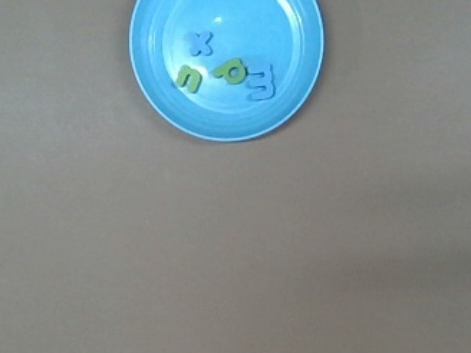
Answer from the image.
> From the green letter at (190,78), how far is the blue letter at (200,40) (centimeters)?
About 4.0 cm, straight-line.
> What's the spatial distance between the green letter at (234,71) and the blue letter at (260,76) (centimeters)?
They're about 2.8 cm apart.
